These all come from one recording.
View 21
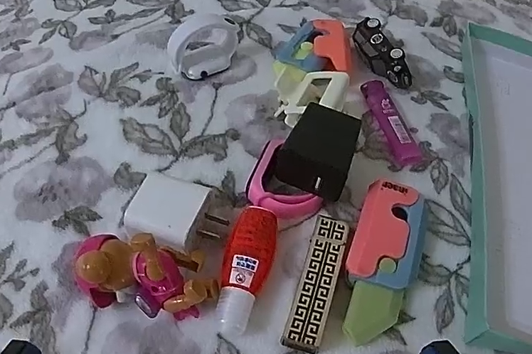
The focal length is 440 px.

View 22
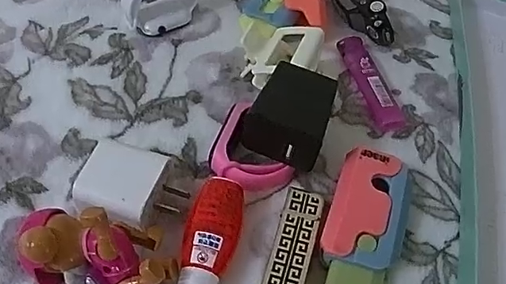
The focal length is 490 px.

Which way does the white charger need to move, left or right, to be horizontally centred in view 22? right
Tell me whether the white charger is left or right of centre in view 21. left
